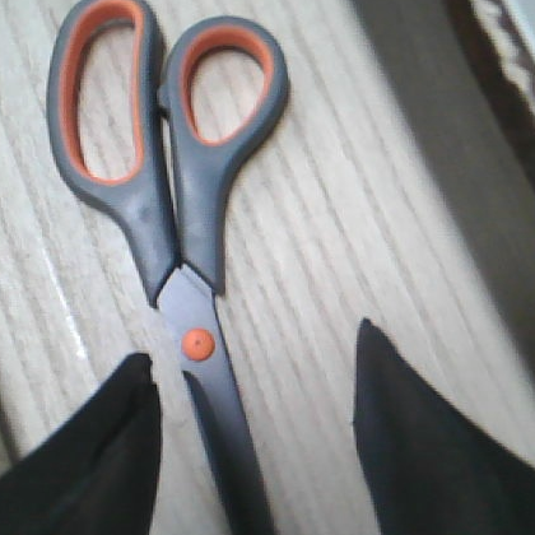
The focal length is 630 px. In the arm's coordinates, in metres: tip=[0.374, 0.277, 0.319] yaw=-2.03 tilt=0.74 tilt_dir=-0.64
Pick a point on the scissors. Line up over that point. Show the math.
Scissors: at (178, 251)
Where the gripper would land: (224, 423)
Offset right in the image ≈ -0.015 m
Offset up in the image ≈ 0.051 m
Image right, in the arm's axes = (cos(yaw), sin(yaw)) = (cos(-2.03), sin(-2.03)) = (-0.443, -0.896)
Image up, in the arm's axes = (-sin(yaw), cos(yaw)) = (0.896, -0.443)
Move = offset right * image right + offset up * image up = -0.015 * (-0.443, -0.896) + 0.051 * (0.896, -0.443) = (0.052, -0.009) m
New position = tip + move = (0.374, 0.277) + (0.052, -0.009) = (0.426, 0.268) m
Distance to move = sqrt(0.052^2 + (-0.009)^2) = 0.053 m
Lined up to begin with (within 0.02 m)? 0.053 >= 0.02, so no
